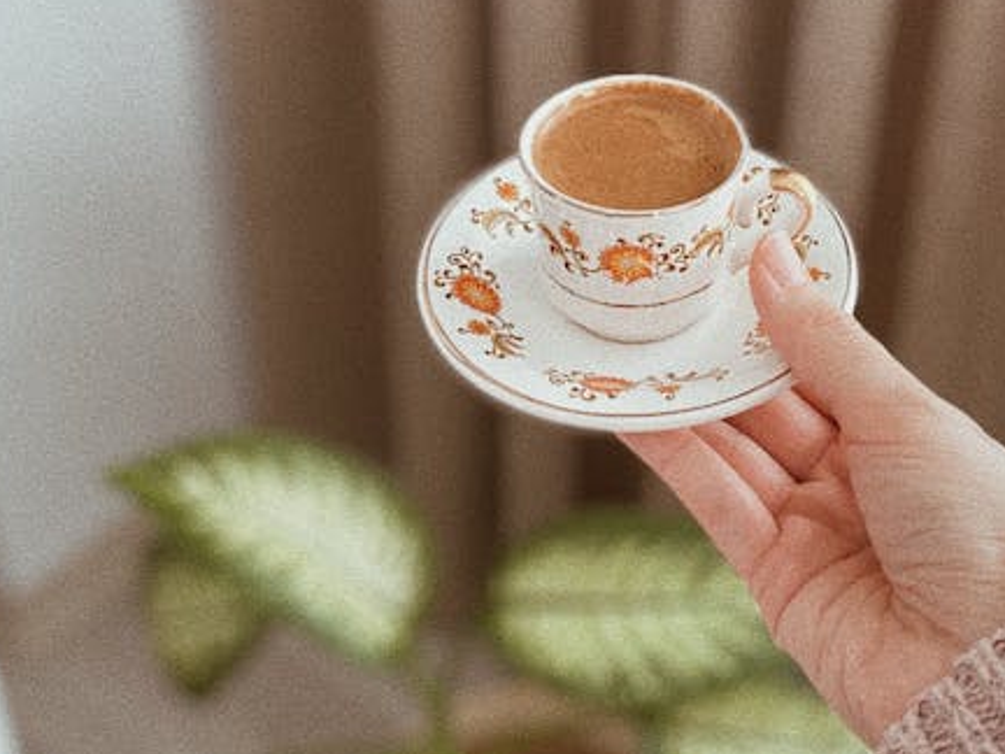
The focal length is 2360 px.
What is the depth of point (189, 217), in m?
1.205
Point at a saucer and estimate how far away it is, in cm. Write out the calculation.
Position in the image: (578, 361)
Opposite edges: (415, 296), (852, 306)
Span in the image = √((852 - 415)² + (306 - 296)²) = 437 px
Real span ≈ 12.3 cm
Depth = focal length · real span / span in the image = 2360 · 12.3 / 437 = 66.4 cm
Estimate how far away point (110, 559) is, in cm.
127.4
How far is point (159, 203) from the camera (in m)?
1.181
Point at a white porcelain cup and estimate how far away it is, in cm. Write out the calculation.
Position in the image: (654, 238)
Opposite edges: (540, 259), (813, 189)
Span in the image = √((813 - 540)² + (259 - 189)²) = 282 px
Real span ≈ 7.8 cm
Depth = focal length · real span / span in the image = 2360 · 7.8 / 282 = 65.3 cm
